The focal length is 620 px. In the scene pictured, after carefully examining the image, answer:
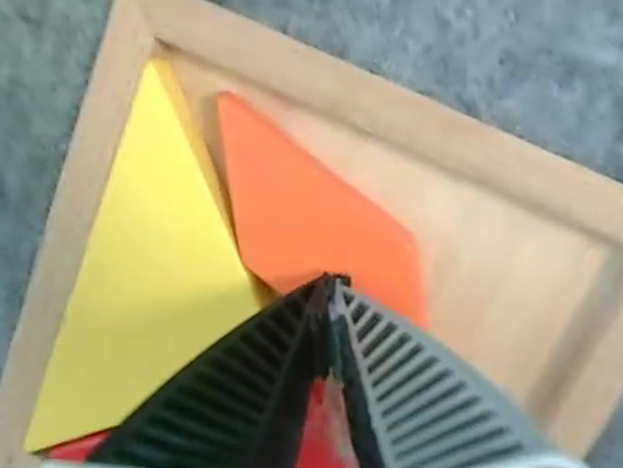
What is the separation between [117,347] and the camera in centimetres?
14.0

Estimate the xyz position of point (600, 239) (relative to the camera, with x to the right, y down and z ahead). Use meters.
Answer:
(0.056, 0.001, 0.118)

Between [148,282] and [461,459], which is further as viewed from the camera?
[148,282]

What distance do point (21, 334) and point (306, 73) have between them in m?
0.09

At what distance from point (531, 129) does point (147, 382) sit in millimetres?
97

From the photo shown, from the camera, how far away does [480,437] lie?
3.33 inches

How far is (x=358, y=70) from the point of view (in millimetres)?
119

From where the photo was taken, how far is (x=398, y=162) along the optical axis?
123mm

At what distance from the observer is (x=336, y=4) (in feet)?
0.40

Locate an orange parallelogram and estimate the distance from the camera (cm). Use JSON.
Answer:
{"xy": [314, 227], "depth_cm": 12.8}

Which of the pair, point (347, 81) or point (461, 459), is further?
point (347, 81)

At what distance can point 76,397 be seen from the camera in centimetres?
14.6

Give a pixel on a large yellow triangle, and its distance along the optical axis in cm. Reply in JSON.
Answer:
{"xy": [142, 247], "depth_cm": 13.3}

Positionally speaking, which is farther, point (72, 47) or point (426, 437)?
point (72, 47)

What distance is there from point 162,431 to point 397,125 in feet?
0.22

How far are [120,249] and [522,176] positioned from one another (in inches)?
3.31

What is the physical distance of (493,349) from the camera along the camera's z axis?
13.1 cm

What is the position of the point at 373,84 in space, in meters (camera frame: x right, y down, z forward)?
(0.012, -0.029, 0.118)

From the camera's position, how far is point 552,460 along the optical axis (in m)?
0.08
